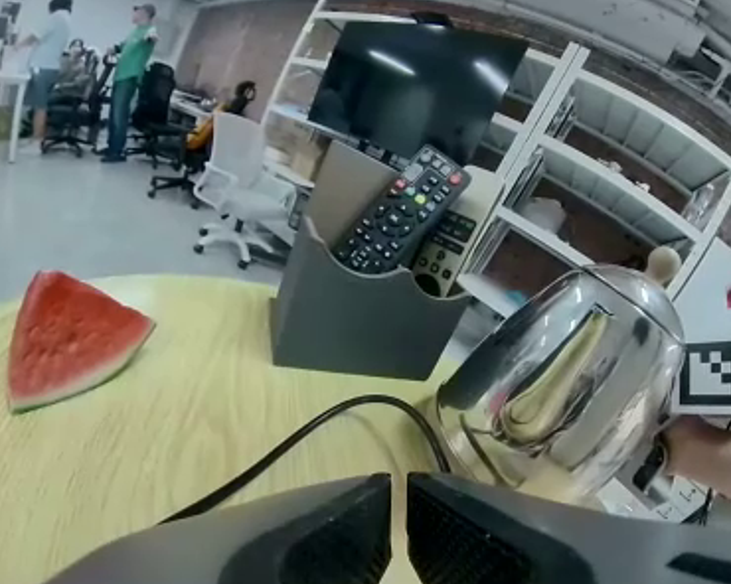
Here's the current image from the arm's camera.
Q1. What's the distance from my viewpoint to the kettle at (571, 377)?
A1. 5.9 in.

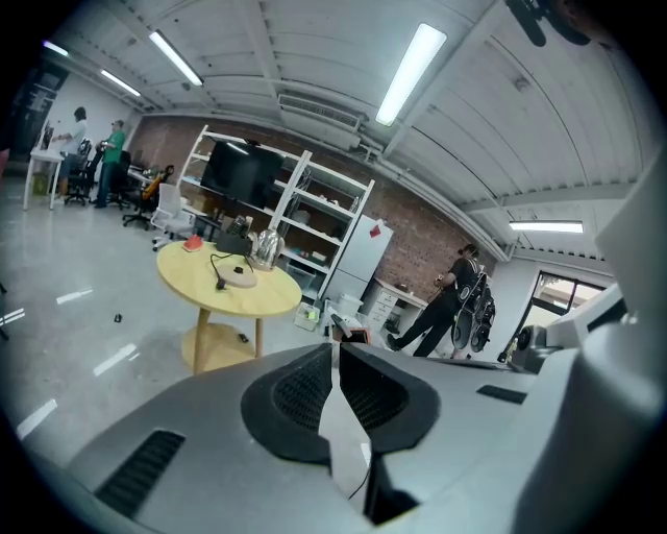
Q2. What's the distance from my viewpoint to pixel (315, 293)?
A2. 91.7 in.

